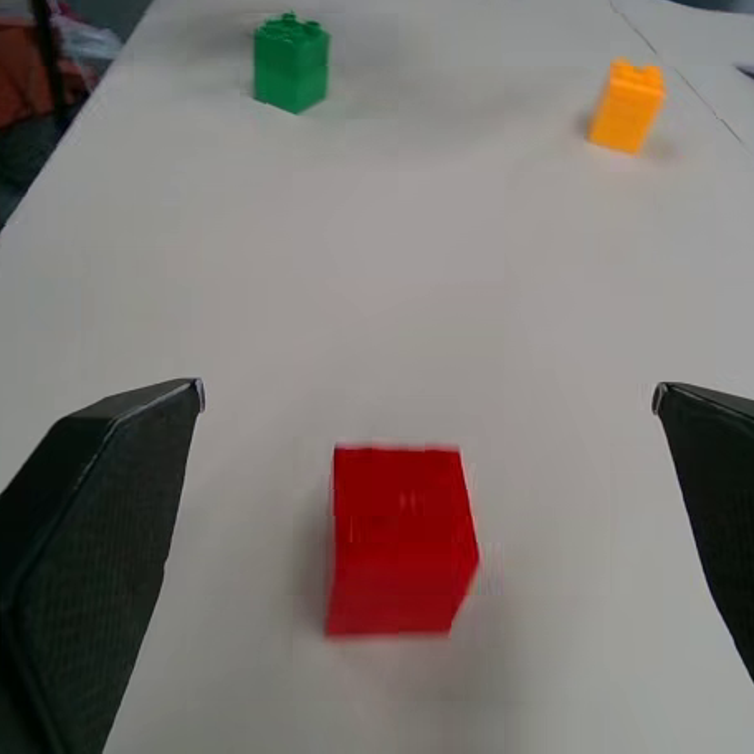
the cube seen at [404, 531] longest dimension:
0.045 m
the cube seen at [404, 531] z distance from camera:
0.142 m
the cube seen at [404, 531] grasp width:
0.031 m
